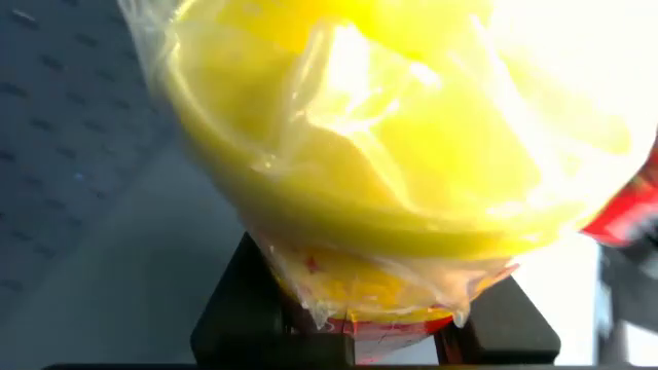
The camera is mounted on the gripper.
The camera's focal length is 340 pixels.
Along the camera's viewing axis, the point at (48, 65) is 0.19 metres out.
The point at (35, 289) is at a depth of 0.22 metres.
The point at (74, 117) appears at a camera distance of 0.22 metres.
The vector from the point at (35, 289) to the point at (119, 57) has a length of 0.17 metres.
